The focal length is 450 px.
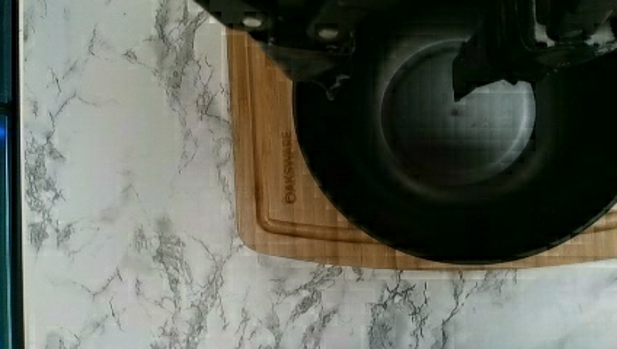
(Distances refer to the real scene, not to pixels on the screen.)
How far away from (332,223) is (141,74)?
0.655 ft

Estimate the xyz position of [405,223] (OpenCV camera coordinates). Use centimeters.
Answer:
(5.1, 3.0, 25.5)

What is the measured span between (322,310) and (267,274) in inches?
1.86

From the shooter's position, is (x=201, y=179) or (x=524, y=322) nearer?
(x=524, y=322)

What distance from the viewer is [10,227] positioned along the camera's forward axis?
0.392 metres

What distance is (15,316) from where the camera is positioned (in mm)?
383

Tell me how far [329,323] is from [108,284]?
182 mm

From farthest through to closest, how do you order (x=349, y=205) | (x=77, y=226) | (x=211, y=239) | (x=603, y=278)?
(x=77, y=226) > (x=211, y=239) > (x=603, y=278) > (x=349, y=205)

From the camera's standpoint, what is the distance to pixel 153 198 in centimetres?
35.3

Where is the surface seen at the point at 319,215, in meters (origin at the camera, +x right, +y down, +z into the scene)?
(0.003, 0.031, 0.298)

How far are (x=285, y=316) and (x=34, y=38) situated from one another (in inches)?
12.75

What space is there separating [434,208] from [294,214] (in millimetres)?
91

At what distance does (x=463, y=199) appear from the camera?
27.0 centimetres

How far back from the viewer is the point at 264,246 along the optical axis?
30.5 centimetres

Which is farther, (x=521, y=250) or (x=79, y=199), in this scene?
(x=79, y=199)

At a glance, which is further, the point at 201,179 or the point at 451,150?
the point at 201,179

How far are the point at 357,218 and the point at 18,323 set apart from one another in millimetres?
330

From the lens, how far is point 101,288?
36.1 cm

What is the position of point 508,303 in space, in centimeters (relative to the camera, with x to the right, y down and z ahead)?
(12.1, 8.4, 28.3)

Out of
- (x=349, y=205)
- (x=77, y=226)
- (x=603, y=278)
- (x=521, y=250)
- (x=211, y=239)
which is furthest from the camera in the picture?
(x=77, y=226)

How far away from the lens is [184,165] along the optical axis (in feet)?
1.141

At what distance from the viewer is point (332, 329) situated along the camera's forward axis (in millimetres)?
311

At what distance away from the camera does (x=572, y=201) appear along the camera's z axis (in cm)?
22.7
